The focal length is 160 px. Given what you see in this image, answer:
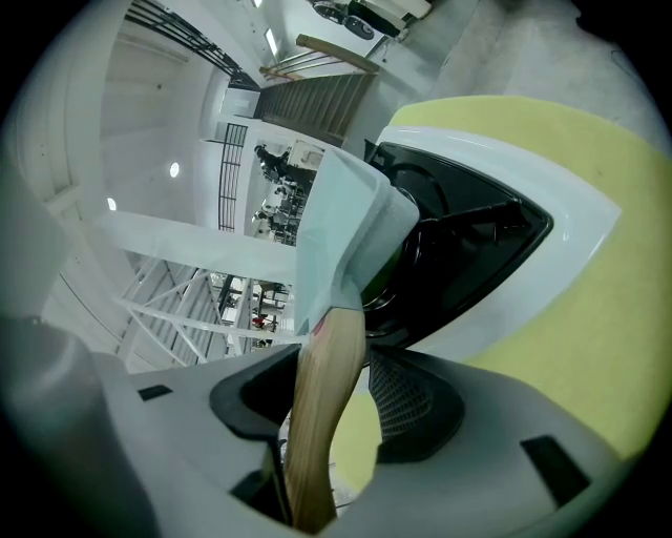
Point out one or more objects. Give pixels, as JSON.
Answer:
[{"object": "wooden handle", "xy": [323, 420]}]

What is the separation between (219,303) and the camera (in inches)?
240.89

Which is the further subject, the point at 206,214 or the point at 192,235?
the point at 206,214

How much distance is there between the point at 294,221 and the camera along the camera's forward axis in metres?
4.868

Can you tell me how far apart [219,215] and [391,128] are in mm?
8584

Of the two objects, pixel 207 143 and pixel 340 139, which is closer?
pixel 340 139

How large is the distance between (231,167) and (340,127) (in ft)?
18.642

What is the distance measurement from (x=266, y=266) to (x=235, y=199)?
694.0 centimetres

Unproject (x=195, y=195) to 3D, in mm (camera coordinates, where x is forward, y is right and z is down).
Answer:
(5441, -6306, -3226)

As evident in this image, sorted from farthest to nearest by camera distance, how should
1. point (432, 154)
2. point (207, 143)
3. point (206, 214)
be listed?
point (206, 214) → point (207, 143) → point (432, 154)

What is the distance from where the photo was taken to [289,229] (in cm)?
501.1

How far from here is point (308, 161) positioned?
2.897 meters

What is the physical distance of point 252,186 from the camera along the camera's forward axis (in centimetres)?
611.6

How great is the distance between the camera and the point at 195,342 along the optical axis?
1065 millimetres

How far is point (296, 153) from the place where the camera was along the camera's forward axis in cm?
261.4

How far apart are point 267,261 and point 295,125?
2284 millimetres

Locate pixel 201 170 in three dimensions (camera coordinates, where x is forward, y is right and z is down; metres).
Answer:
(4.910, -5.703, -4.103)

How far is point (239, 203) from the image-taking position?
20.263 ft
